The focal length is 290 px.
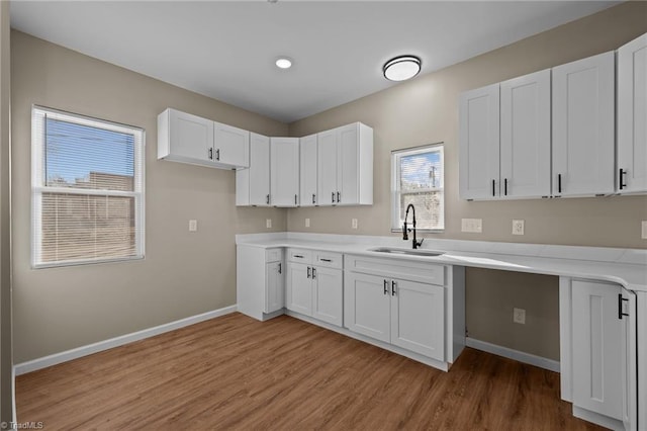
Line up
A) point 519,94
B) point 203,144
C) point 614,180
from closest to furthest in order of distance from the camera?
1. point 614,180
2. point 519,94
3. point 203,144

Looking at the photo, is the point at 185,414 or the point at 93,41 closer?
the point at 185,414

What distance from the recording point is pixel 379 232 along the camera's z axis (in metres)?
3.52

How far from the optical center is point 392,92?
11.2 feet

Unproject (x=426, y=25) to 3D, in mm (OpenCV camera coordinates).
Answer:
(843, -1557, 2375)

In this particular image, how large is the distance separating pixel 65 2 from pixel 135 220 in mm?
1875

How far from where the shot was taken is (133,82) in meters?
3.03

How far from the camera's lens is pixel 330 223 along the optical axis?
4062 millimetres

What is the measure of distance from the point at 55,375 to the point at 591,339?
392 centimetres

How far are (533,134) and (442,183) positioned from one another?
0.97 meters

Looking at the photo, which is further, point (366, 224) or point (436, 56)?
point (366, 224)

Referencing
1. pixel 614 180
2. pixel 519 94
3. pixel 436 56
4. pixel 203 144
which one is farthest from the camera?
pixel 203 144

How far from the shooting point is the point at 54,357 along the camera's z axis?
251cm

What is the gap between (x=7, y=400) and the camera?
0.86 m

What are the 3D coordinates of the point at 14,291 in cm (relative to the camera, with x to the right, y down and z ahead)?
(-251, 62, 235)

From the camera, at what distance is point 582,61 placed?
203cm

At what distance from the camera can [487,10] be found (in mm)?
2217

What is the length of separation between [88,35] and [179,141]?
1077mm

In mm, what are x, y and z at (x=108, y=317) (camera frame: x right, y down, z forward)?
(-2097, 992, 2822)

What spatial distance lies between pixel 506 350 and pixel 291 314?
234cm

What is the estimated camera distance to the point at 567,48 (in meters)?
2.36

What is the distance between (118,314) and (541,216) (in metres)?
4.03

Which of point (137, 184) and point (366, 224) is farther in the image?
point (366, 224)
